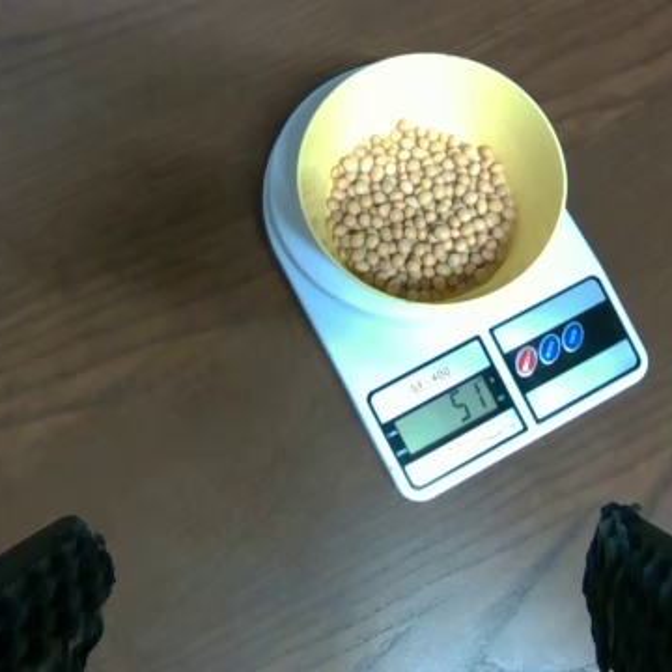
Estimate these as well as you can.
What's the remaining forward stroke to the white scale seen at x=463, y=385?
(A) 8 in
(B) 4 in
Answer:
(A)
Where's the pale yellow bowl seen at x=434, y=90 relative to the claw, left or right?
(A) left
(B) right
Answer:
(B)
teleop check: sideways distance from claw to the white scale?
(A) 2 in to the left
(B) 2 in to the right
Answer:
(B)
